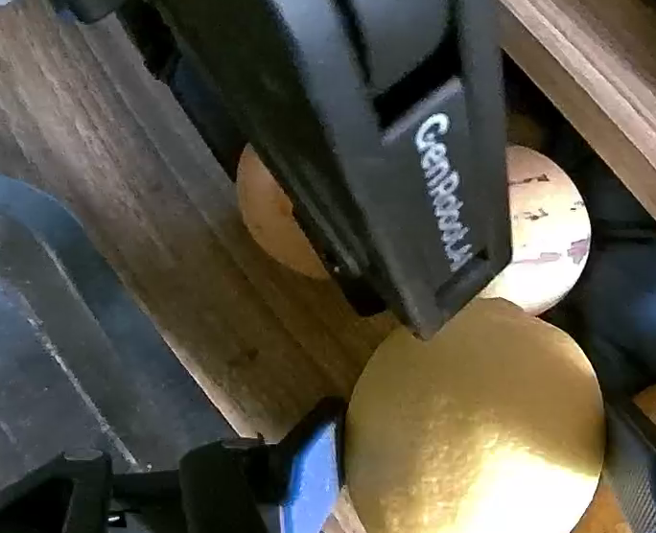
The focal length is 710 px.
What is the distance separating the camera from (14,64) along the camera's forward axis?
213mm

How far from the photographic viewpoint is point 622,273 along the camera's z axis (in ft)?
0.621

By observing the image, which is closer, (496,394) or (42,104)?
(496,394)

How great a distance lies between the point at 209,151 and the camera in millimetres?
218

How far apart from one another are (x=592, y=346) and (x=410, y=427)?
0.091 m

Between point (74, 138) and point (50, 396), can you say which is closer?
point (50, 396)

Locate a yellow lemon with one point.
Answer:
[473,453]

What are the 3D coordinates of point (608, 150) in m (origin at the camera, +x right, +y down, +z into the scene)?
(0.075, -0.031, 0.182)

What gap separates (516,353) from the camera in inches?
5.02

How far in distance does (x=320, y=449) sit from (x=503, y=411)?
32 millimetres

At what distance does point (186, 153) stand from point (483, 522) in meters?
0.144

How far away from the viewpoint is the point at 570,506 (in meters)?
0.121

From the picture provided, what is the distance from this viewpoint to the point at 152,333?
169 mm

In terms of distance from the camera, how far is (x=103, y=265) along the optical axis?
0.173 meters

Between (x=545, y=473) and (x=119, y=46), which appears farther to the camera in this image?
(x=119, y=46)

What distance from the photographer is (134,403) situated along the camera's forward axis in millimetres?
165

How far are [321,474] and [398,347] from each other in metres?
0.030

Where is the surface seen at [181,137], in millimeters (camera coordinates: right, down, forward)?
(-46, -39, 219)
